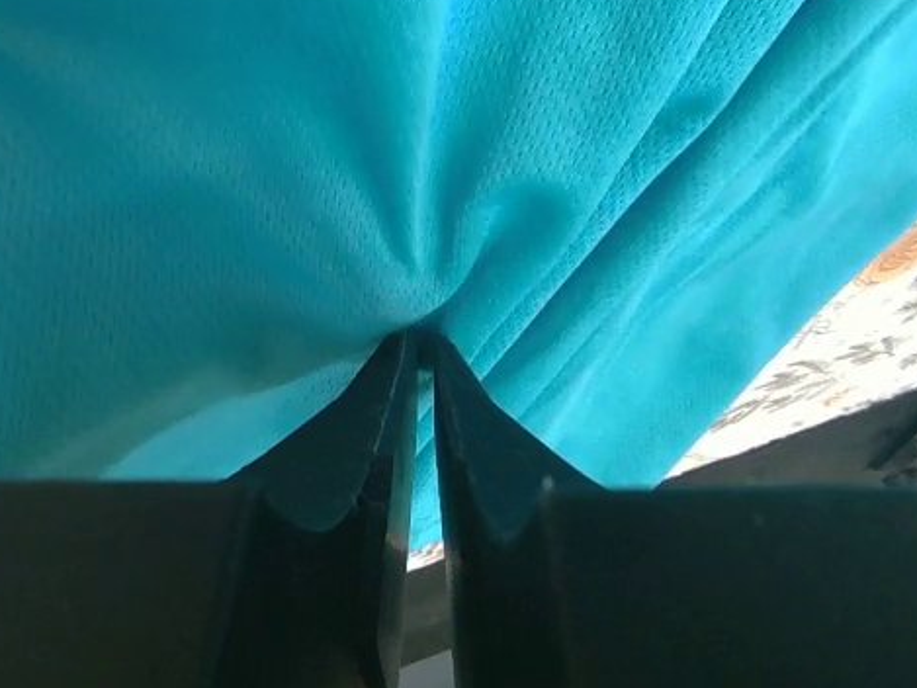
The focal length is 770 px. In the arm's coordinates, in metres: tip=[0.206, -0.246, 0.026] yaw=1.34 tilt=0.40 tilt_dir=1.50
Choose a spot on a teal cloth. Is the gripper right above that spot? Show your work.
Teal cloth: at (569, 75)
Spot straight below the gripper: (419, 351)
Offset right in the picture ≈ 0.029 m
Offset up in the picture ≈ 0.053 m
Picture right, in the arm's axes = (cos(yaw), sin(yaw)) = (cos(1.34), sin(1.34)) = (0.229, 0.973)
Picture up, in the arm's axes = (-sin(yaw), cos(yaw)) = (-0.973, 0.229)
Move = offset right × picture right + offset up × picture up = 0.029 × (0.229, 0.973) + 0.053 × (-0.973, 0.229) = (-0.045, 0.040) m
Target = tip + move = (0.206, -0.246) + (-0.045, 0.040) = (0.161, -0.206) m
Length of the move = √((-0.045)² + 0.040²) = 0.060 m
Lined up (within 0.02 m)? 0.060 ≥ 0.02, so no
